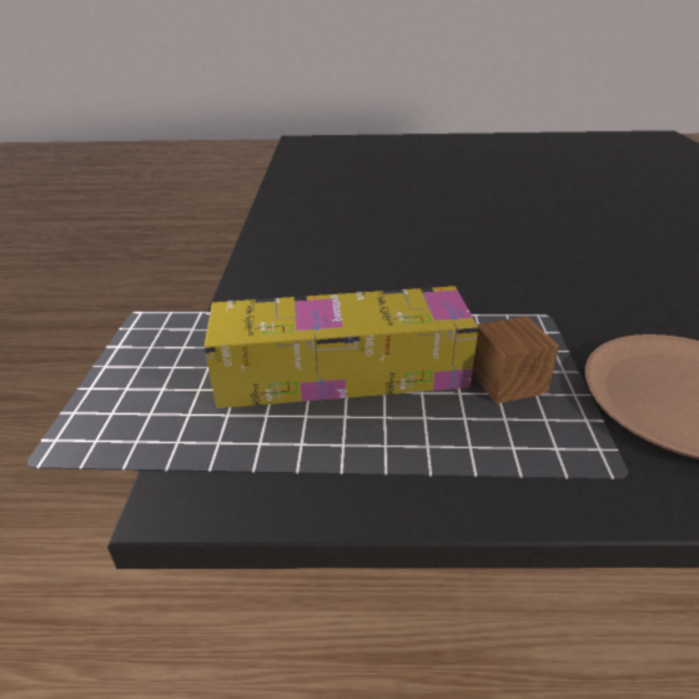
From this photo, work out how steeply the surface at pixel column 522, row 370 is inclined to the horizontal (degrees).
about 90°
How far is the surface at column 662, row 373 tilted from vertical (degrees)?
about 90°
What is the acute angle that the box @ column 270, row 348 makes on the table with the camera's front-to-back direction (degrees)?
about 84°
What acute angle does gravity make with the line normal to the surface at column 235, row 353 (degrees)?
about 90°
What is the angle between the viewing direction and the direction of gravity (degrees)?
about 55°
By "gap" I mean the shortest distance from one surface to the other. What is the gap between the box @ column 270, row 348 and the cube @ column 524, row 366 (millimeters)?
about 8 mm
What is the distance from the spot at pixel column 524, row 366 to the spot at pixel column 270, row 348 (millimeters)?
about 210 mm
